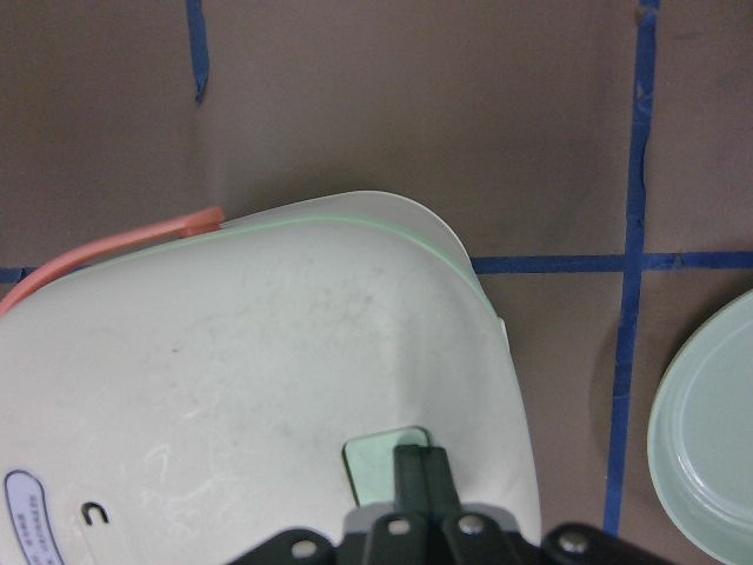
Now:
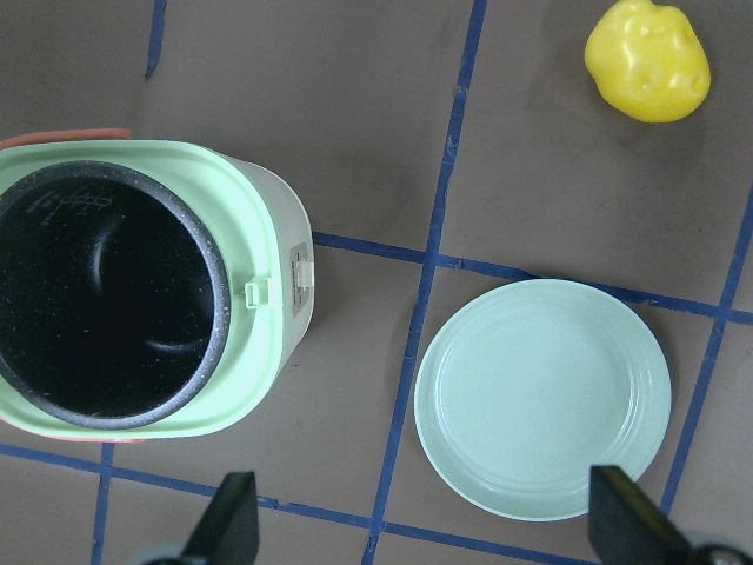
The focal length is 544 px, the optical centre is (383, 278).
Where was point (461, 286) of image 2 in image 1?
[683, 291]
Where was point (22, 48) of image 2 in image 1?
[31, 99]
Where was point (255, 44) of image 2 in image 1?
[336, 17]
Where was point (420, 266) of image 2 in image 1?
[620, 275]
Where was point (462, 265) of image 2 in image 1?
[682, 262]
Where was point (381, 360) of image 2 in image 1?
[583, 407]
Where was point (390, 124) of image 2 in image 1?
[547, 86]
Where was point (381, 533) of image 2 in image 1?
out of view
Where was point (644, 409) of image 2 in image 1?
out of view
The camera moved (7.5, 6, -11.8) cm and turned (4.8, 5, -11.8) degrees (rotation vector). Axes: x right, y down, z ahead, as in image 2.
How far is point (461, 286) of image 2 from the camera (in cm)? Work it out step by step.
Same point in image 1: (683, 291)
Lens distortion: small
With the camera's turn undone = (683, 291) rotated by (-4.8, -5, 11.8) degrees = (614, 390)
Parallax in x = 614 - 461 = 153 px
Pixels from centre = 614 - 383 = 231 px
Depth = (focal length * move right - pixels from centre * move ahead) / parallax = (544 * 7.5 - 231 * (-11.8)) / 153 = (4080 - (-2725.8)) / 153 = 6805.8 / 153 = 44.5 cm
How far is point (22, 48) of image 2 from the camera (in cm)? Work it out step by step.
Same point in image 1: (31, 99)
Lens distortion: small
With the camera's turn undone = (31, 99) rotated by (-4.8, -5, 11.8) degrees = (14, 65)
Parallax in y = 65 - 48 = 17 px
Pixels from centre = 65 - 278 = -213 px
Depth = (focal length * move down - pixels from centre * move ahead) / parallax = (544 * 6 - (-213) * (-11.8)) / 17 = (3264 - 2513.4) / 17 = 750.6 / 17 = 44.2 cm
